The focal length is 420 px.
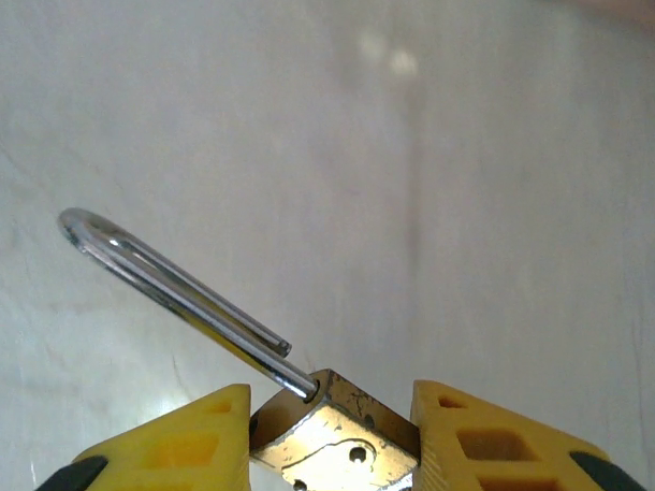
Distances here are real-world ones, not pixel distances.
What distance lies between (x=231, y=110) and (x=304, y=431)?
101 millimetres

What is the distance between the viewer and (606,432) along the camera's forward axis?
11.3 cm

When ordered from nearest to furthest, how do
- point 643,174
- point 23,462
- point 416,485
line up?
1. point 416,485
2. point 643,174
3. point 23,462

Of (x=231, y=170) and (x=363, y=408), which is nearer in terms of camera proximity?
(x=363, y=408)

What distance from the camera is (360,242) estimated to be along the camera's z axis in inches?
4.94

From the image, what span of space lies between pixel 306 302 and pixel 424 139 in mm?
60

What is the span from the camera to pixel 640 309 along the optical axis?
0.114 metres

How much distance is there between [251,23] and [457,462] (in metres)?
0.133

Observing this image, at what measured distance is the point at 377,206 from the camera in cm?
12.5

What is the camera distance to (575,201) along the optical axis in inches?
4.63

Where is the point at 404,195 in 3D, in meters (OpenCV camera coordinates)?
(0.023, -0.015, 0.124)

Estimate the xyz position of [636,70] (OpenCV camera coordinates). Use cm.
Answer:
(8.6, -4.9, 11.7)

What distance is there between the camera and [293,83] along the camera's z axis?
131 mm

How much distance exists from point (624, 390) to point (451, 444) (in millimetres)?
79

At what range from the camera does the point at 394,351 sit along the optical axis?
12.2cm

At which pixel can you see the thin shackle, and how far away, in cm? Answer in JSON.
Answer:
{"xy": [172, 287], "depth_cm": 5.8}

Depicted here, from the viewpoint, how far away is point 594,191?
0.117m

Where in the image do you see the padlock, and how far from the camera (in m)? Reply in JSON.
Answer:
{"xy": [333, 443], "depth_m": 0.069}
